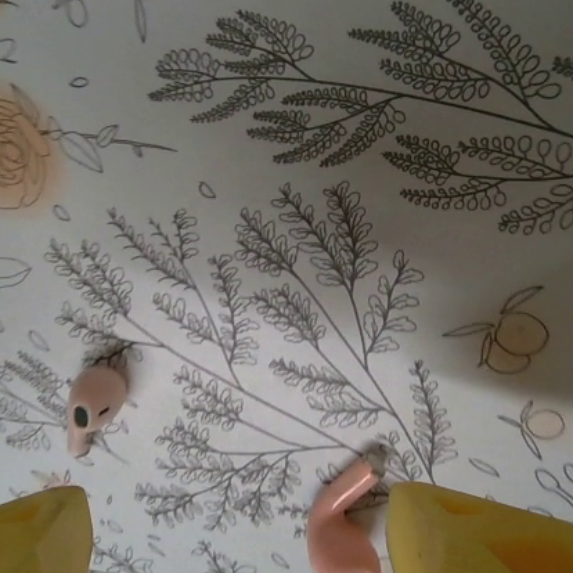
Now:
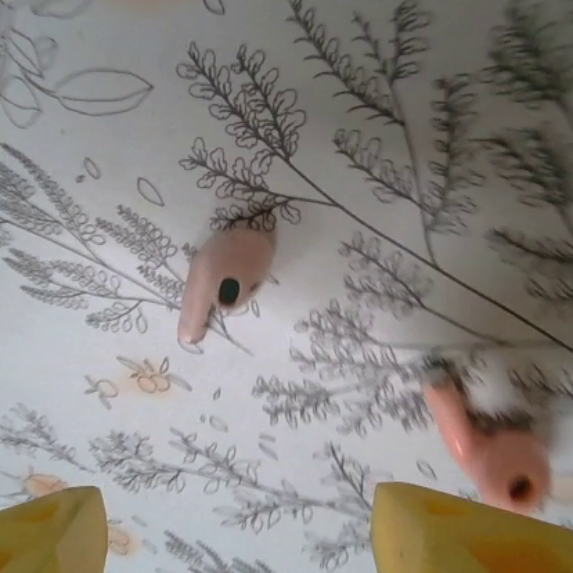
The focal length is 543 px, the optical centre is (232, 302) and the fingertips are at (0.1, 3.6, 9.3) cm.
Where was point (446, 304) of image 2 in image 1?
[256, 418]
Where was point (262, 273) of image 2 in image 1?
[119, 399]
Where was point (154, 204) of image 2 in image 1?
[42, 349]
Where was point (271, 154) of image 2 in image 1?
[115, 311]
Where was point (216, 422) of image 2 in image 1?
[113, 525]
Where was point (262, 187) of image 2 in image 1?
[112, 335]
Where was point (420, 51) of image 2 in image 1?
[195, 241]
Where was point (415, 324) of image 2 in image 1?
[239, 435]
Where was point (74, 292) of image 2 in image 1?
out of view
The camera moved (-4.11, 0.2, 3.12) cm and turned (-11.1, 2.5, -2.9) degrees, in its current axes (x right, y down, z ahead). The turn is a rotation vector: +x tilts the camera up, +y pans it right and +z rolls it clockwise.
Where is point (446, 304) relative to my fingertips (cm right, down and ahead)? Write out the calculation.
In image 1: (256, 418)
Lens distortion: small
Without the rotation = (256, 418) rotated by (11.1, -2.5, 2.9) degrees = (229, 312)
Parallax in x = 229 - 446 = -217 px
Pixels from centre = 229 - 232 = -3 px
Depth = (focal length · move right - pixels from centre · move ahead) / parallax = (543 · (-4.11) - (-3) · 3.12) / (-217) = (-2231.73 - (-9.36)) / (-217) = -2222.37 / (-217) = 10.2 cm
Right of the camera = (x - centre x) · depth / focal length = (446 - 232) · 10.2 / 543 = 4.0 cm
Down from the camera = (y - centre y) · depth / focal length = (304 - 302) · 10.2 / 543 = 0.0 cm
Offset = (right, down, depth) - fingertips = (4.0, 0.0, 10.2) - (0.1, 3.6, 9.3) = (3.9, -3.6, 0.9) cm
If I closed now, would that point be between the fingertips? no
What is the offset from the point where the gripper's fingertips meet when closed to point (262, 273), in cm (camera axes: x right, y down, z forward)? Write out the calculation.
In image 1: (119, 399)
Lens distortion: small
Without the rotation = (119, 399) rotated by (11.1, -2.5, 2.9) degrees = (94, 287)
Parallax in x = 94 - 262 = -168 px
Pixels from centre = 94 - 232 = -138 px
Depth = (focal length · move right - pixels from centre · move ahead) / parallax = (543 · (-4.11) - (-138) · 3.12) / (-168) = (-2231.73 - (-430.56)) / (-168) = -1801.17 / (-168) = 10.7 cm
Right of the camera = (x - centre x) · depth / focal length = (262 - 232) · 10.7 / 543 = 0.6 cm
Down from the camera = (y - centre y) · depth / focal length = (273 - 302) · 10.7 / 543 = -0.6 cm
Offset = (right, down, depth) - fingertips = (0.6, -0.6, 10.7) - (0.1, 3.6, 9.3) = (0.5, -4.2, 1.4) cm
If I closed now, would that point be between the fingertips? no
